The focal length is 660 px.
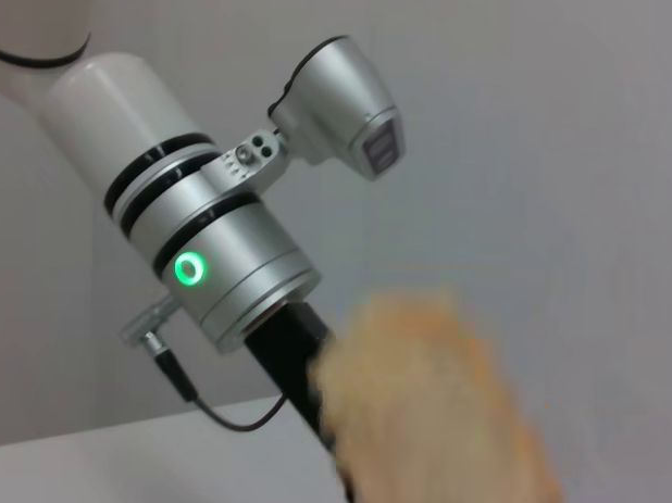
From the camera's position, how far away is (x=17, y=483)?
570 mm

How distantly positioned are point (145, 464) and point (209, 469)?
6.0cm

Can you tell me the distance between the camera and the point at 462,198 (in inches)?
23.55

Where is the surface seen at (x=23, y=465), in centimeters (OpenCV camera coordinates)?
(-28.4, 19.5, 60.7)

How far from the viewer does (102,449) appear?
2.127 ft

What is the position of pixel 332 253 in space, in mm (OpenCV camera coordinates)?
(-4, 2, 741)

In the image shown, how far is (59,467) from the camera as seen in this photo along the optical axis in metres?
0.604

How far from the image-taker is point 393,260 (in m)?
0.673

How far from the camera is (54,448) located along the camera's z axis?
647mm

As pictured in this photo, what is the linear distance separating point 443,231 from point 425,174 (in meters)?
0.060

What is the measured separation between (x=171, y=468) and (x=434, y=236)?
32.6 cm

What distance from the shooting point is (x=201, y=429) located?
0.704m

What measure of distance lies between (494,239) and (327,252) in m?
0.230

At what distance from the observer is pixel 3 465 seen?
605 millimetres

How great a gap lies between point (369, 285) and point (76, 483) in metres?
0.331

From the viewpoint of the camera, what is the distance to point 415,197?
0.646 meters

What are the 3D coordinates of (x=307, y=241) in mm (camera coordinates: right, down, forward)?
(-34, -12, 772)

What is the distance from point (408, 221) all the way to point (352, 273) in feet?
0.326
